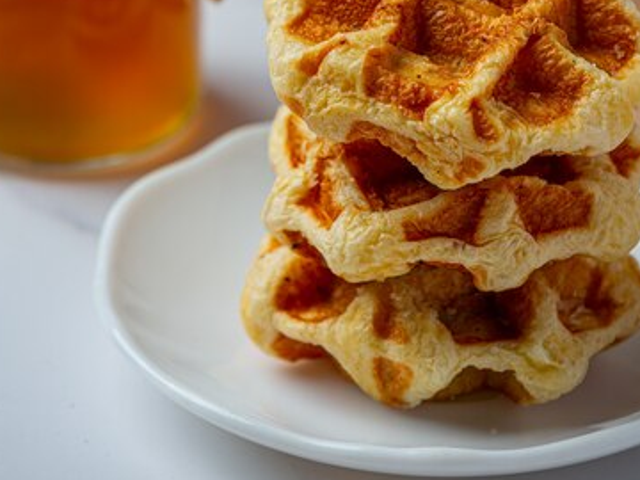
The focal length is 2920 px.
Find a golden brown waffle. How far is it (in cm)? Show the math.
Position in the image: (445, 326)
Opposite edges: (242, 315), (637, 329)
Apparent size = sqrt((637 - 242)^2 + (329 - 315)^2) = 395 px
Physical size ≈ 6.6 cm
Depth = focal length * physical size / apparent size = 2920 * 6.6 / 395 = 48.8 cm
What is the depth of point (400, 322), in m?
0.481
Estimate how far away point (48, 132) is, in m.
0.565
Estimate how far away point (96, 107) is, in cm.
56.4
